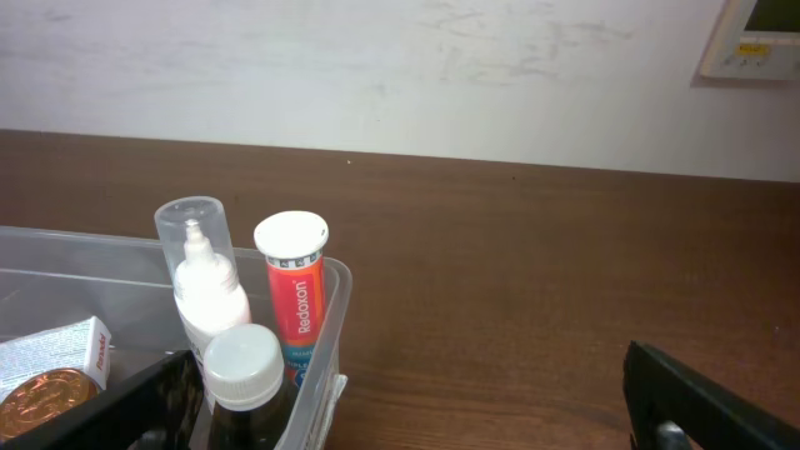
The side-to-side move that centers the gripper on the white cap @ x=243, y=360 is 6.0 cm to the left.
The container @ x=76, y=275 is located 26.9 cm from the end effector's fingertips.
The forward distance from the fingertips along the gripper's pointing direction to the white cap @ x=243, y=360 is 5.0 cm.
To face the small bottle @ x=254, y=393 head-on, the hand should translate 5.5 cm to the left and 5.4 cm down.
